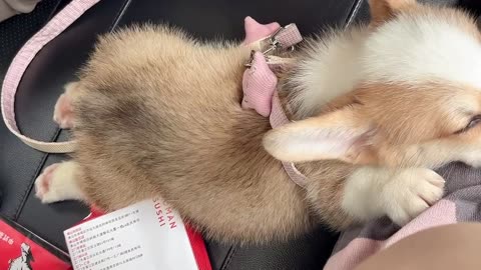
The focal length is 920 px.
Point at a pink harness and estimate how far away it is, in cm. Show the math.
Location: (267, 77)
Edge pixels: (263, 25), (293, 181)
Span in the image = √((293 - 263)² + (181 - 25)²) = 159 px
Real span ≈ 13.0 cm
Depth = focal length × real span / span in the image = 920 × 13.0 / 159 = 75.2 cm
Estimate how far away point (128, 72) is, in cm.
82.1
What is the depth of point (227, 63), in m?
0.819
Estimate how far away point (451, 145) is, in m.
0.697
